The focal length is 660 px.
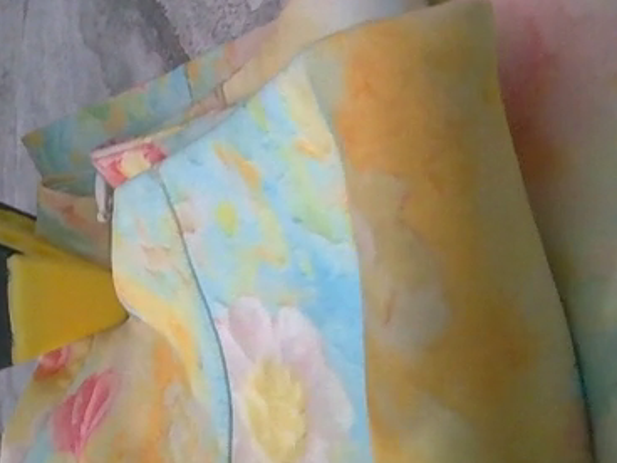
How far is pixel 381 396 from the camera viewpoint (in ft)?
0.291

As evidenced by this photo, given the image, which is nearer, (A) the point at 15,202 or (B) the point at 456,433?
(B) the point at 456,433

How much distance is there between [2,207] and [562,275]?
220mm

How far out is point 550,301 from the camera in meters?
0.088

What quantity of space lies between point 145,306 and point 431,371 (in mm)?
117

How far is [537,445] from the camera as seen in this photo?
87 millimetres

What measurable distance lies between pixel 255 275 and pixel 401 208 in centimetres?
5.8

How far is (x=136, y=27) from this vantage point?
268 millimetres

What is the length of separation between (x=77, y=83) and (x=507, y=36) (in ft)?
0.849

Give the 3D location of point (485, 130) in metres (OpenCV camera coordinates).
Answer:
(0.024, -0.014, 0.086)

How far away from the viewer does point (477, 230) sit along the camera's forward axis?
0.281ft

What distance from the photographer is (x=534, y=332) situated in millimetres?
87

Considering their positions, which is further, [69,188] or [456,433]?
[69,188]

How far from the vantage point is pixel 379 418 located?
0.089 m

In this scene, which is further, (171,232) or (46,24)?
(46,24)

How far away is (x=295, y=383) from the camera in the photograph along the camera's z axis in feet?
0.425

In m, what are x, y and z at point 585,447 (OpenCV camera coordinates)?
(0.040, 0.031, 0.089)

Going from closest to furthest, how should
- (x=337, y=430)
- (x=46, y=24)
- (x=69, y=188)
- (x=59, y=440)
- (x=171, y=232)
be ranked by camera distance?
1. (x=337, y=430)
2. (x=171, y=232)
3. (x=59, y=440)
4. (x=69, y=188)
5. (x=46, y=24)

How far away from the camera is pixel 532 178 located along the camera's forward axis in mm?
97

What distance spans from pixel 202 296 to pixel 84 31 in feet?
0.680

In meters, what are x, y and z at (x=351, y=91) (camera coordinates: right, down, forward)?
(0.006, -0.019, 0.090)

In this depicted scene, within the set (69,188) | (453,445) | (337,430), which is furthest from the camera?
(69,188)
